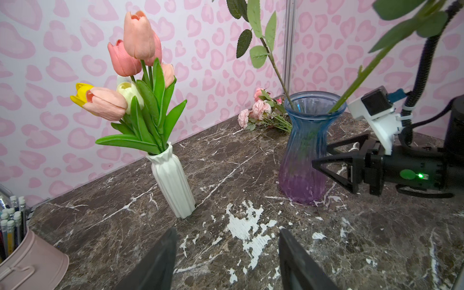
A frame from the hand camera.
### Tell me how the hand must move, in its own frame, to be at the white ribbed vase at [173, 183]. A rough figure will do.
Left by 4 inches, then down by 5 inches, then forward by 8 inches

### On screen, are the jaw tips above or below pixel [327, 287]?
Above

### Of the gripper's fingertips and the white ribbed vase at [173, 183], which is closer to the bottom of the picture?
The gripper's fingertips

